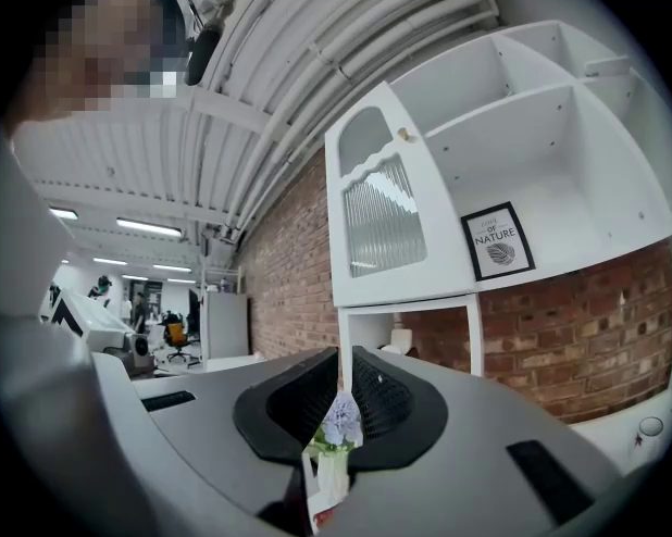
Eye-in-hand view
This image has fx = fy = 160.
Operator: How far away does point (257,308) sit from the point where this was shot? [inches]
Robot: 73.0
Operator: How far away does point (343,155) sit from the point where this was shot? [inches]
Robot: 17.3
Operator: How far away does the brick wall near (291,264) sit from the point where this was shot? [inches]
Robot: 50.1
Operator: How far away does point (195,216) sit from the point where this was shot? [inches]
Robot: 85.3
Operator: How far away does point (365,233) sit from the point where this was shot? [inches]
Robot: 13.6
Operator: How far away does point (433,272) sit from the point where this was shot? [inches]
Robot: 9.1
